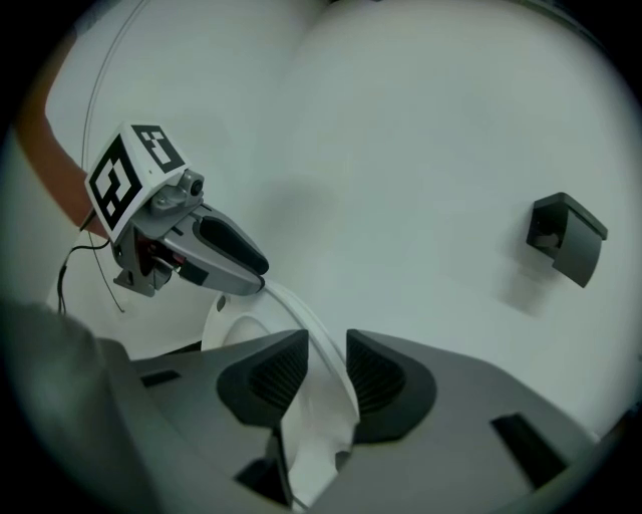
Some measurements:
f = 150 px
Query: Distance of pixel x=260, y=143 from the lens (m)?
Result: 0.50 m
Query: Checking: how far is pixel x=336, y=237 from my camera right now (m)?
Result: 0.37 m
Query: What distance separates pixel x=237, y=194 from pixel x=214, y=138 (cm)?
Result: 27 cm
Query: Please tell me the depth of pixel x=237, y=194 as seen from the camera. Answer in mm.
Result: 549 mm
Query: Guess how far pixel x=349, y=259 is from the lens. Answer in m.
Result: 0.36 m
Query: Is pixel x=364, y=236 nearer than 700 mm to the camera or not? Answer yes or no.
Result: yes
